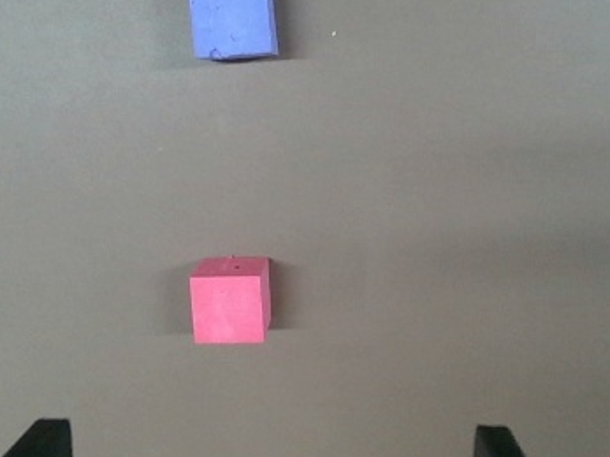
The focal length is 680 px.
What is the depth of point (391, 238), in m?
0.620
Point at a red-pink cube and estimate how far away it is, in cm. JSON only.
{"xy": [231, 303], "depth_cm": 57.6}
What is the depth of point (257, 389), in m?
0.652
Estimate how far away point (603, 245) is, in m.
0.615
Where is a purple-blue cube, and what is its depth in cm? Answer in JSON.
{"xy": [231, 9], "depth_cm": 52.9}
